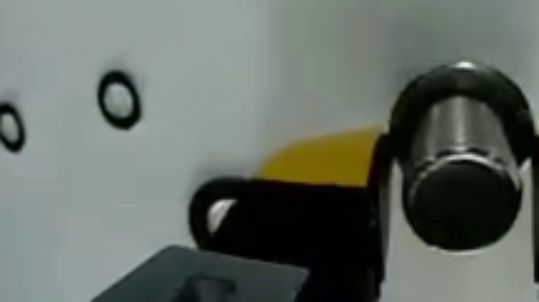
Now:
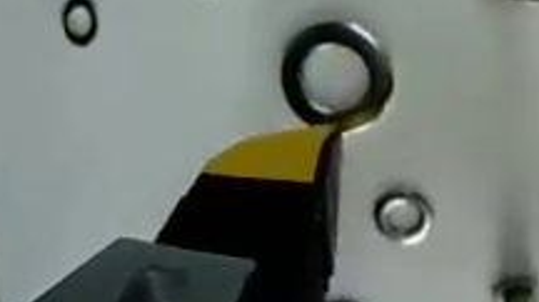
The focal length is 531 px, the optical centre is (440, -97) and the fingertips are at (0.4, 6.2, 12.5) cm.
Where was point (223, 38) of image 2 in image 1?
[140, 168]
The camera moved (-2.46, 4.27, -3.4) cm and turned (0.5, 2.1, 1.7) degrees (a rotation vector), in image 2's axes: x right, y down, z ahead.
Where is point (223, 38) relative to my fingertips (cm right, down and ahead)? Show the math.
Same point in image 1: (140, 168)
Lens distortion: too large to triangulate
Estimated depth ≈ 16.1 cm
Right of the camera ≈ -7.2 cm
Down from the camera ≈ 4.5 cm
Offset = (right, down, depth) - fingertips = (-7.2, 4.5, 16.1) - (0.4, 6.2, 12.5) = (-7.6, -1.7, 3.6) cm
If I closed now, would that point be between the fingertips? no
